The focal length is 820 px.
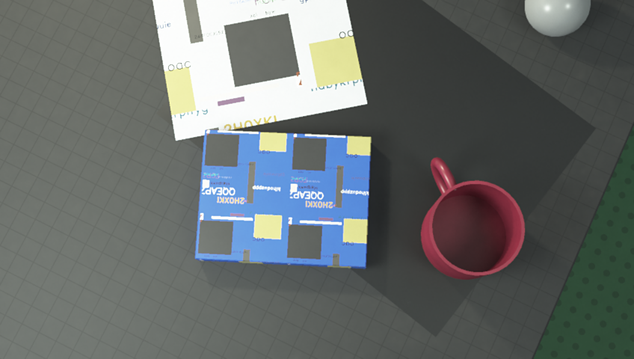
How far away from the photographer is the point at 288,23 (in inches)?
35.45

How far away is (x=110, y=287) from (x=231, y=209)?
0.502 feet

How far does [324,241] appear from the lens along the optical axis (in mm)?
833

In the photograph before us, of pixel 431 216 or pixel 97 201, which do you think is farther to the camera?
pixel 97 201

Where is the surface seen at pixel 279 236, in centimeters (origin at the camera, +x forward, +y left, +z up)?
(83.5, 3.9, -5.8)

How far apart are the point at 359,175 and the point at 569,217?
225 mm

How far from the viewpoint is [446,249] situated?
0.85 m

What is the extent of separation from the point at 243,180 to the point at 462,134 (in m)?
0.24

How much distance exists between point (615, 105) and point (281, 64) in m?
0.36

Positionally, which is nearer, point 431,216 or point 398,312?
point 431,216

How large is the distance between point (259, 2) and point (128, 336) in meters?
0.39

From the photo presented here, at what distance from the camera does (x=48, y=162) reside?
34.69 inches

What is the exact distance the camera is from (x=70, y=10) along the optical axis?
2.986ft

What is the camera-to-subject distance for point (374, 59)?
35.09 inches

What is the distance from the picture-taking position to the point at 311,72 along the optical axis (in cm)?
89.0

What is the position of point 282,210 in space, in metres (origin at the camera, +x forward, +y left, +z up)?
(0.839, 0.035, -0.032)

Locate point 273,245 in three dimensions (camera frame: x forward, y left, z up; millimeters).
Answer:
(833, 45, -67)

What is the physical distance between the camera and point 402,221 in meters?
0.86

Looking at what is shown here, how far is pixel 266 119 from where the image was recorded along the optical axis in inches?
34.75

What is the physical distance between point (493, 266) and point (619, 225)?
0.93 metres
